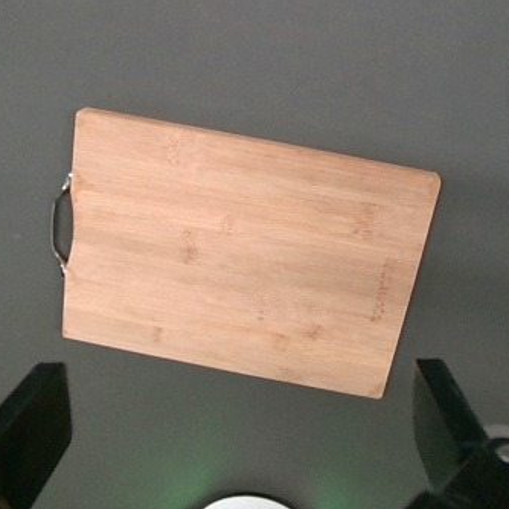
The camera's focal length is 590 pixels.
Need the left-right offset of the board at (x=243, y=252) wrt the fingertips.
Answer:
Left: 2.5 centimetres
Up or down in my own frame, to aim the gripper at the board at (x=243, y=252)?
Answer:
Down
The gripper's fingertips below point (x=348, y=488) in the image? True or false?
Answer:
False
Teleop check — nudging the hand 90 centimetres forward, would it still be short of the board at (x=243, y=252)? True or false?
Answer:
False
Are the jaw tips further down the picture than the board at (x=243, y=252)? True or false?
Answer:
True
